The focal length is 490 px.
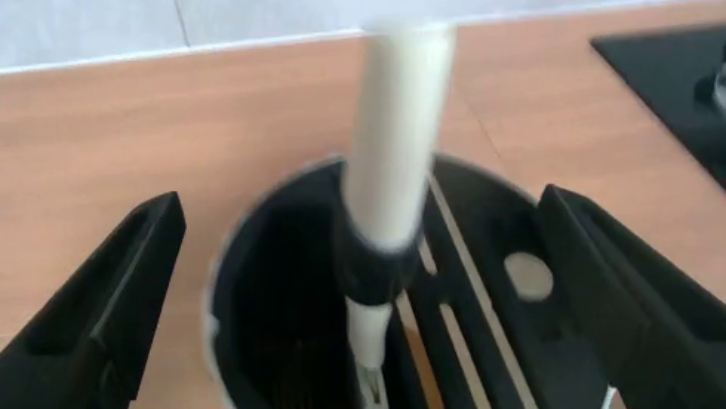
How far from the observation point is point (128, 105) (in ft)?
1.735

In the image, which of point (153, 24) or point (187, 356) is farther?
point (153, 24)

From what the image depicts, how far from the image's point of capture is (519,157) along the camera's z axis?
0.530m

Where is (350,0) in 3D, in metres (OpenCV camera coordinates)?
(-0.018, -0.268, 0.640)

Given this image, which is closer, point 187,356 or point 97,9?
point 187,356

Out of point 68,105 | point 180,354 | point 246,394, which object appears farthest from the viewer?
point 68,105

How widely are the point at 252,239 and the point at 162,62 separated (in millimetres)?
492

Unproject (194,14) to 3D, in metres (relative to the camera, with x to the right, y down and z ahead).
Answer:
(-0.214, -0.242, 0.601)

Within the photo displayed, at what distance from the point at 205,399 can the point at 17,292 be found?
18.7 centimetres

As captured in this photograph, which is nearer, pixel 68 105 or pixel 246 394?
pixel 246 394

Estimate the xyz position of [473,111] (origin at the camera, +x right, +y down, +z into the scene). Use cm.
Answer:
(12.8, -10.8, 57.4)

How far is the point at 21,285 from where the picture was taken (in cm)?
37.0

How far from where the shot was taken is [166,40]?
61.6 cm

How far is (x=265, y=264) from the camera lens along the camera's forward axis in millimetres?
186

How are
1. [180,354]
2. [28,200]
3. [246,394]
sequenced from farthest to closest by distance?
[28,200]
[180,354]
[246,394]

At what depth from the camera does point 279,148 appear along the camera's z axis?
50.2 centimetres

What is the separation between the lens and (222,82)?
0.574 metres

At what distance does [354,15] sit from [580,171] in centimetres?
35.5

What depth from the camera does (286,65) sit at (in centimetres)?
60.6

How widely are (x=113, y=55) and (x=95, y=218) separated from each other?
0.965 ft

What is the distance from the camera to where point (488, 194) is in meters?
0.209

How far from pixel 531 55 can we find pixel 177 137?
18.04 inches

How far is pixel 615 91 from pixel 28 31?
719 mm
